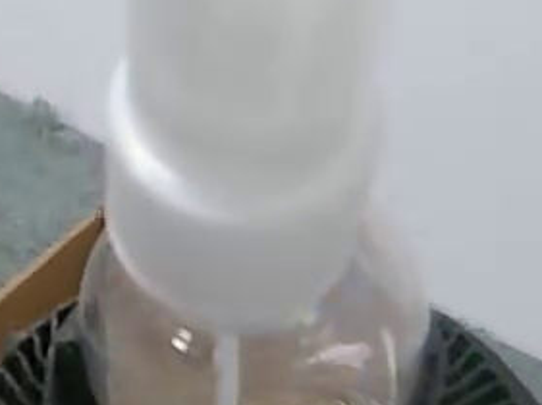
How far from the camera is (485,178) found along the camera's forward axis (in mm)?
479

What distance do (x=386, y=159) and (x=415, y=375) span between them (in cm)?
39.2

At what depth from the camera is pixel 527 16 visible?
0.44 metres

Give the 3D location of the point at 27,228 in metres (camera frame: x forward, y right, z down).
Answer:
(0.482, -0.136, 0.015)

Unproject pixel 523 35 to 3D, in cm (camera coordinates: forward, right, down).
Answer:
(44.4, 12.8, -8.5)

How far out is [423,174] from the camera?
0.49 m

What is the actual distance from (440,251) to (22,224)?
0.24 meters

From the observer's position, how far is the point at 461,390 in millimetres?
107

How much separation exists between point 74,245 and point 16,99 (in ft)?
0.82

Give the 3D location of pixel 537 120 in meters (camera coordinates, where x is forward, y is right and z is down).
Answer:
(0.455, 0.138, -0.043)

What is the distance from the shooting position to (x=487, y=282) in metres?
0.50

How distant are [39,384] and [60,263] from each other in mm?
295

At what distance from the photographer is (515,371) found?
1.564ft

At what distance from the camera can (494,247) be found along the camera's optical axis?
0.49 m

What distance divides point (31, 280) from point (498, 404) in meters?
0.30

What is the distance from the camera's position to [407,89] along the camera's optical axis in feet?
1.58

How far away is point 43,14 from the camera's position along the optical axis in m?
0.58
